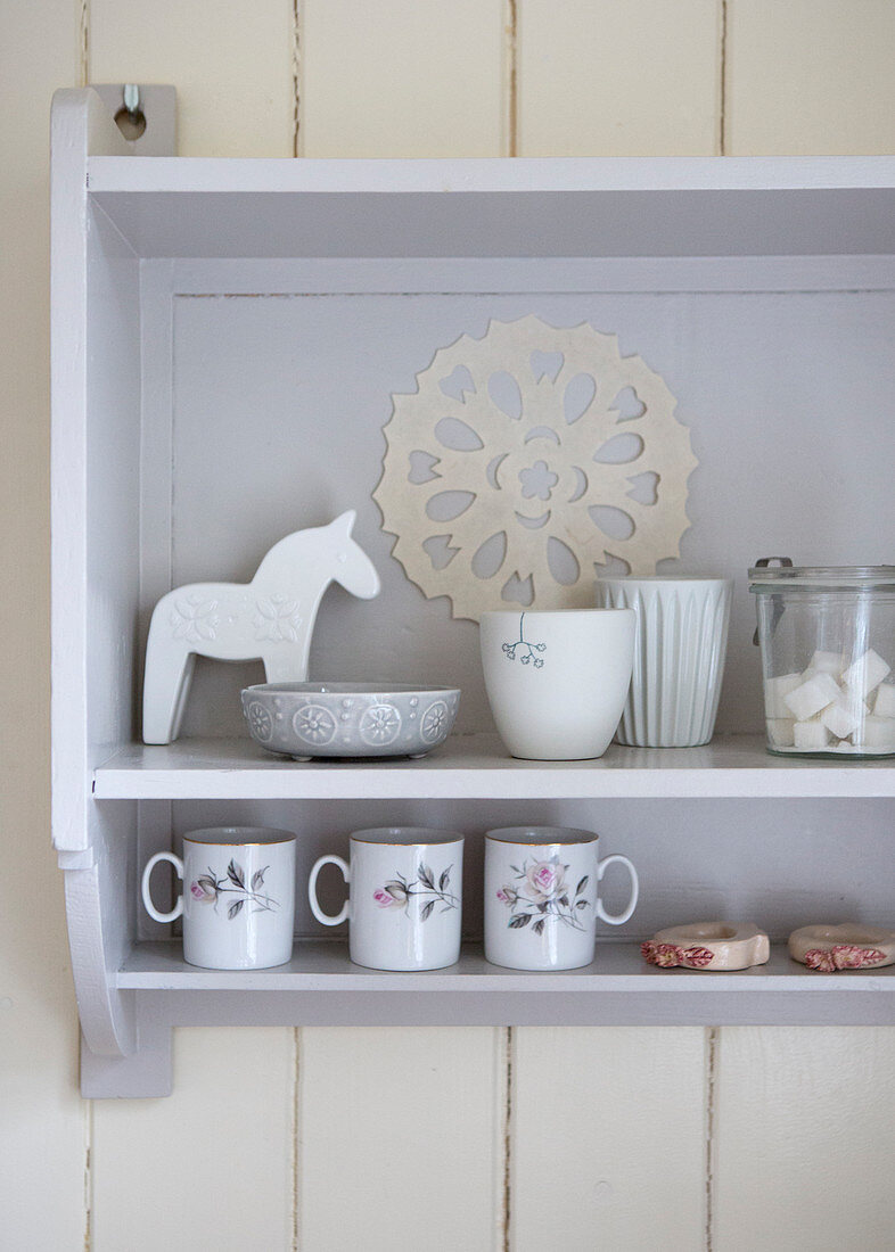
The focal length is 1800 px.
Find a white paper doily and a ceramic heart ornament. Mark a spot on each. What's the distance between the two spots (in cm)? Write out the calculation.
White paper doily: at (533, 468), depth ~ 110.4 cm
Ceramic heart ornament: at (708, 947), depth ~ 102.8 cm
Offset across the image ~ 29.6 cm
Depth offset = 110.4 - 102.8 = 7.6 cm
Total distance = sqrt(offset across the image**2 + depth offset**2) = sqrt(29.6**2 + 7.6**2) = 30.6 cm
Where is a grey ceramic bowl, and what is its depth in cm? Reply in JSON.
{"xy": [349, 717], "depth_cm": 96.7}
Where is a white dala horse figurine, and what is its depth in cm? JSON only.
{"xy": [248, 620], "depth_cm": 104.8}
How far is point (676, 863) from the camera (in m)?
1.104
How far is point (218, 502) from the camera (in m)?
1.105
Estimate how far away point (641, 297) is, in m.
1.105
